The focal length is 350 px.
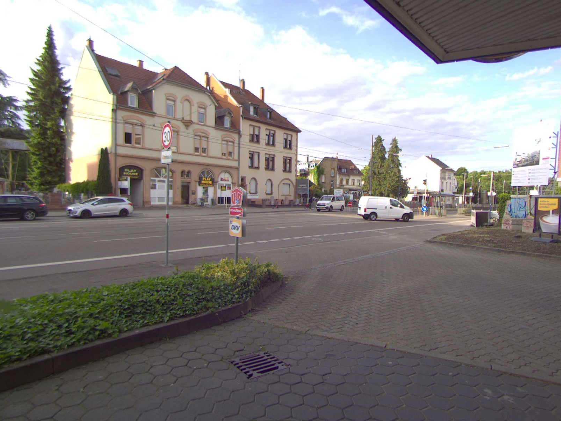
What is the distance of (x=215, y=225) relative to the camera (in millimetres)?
18332

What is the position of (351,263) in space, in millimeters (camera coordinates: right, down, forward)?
(1888, 1344, 9113)

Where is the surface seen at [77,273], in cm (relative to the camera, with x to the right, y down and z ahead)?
(-414, 124, 704)

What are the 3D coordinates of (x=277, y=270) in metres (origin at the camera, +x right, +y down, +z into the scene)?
(-0.08, 1.36, 8.11)

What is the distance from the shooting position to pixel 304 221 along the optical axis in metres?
22.3

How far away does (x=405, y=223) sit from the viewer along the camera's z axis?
2379 centimetres

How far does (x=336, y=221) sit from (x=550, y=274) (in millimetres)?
15956

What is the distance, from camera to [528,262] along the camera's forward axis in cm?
868

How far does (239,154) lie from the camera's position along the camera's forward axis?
44.9 metres

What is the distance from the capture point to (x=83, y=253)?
9.85 m

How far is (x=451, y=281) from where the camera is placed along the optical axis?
269 inches

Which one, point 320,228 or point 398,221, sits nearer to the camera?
point 320,228

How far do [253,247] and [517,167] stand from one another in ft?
51.2

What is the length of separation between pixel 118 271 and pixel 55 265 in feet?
7.15

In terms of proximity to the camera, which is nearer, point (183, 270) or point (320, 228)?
point (183, 270)

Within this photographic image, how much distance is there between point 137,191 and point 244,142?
1538 cm

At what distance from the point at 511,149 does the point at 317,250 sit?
14.8 meters

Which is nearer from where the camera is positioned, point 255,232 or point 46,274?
point 46,274

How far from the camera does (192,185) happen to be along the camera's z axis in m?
39.7

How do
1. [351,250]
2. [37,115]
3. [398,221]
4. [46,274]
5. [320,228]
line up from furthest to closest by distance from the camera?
1. [37,115]
2. [398,221]
3. [320,228]
4. [351,250]
5. [46,274]

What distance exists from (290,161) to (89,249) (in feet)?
144

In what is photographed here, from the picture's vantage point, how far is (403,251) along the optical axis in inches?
441

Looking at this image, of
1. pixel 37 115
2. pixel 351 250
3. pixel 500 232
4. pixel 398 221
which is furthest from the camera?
pixel 37 115
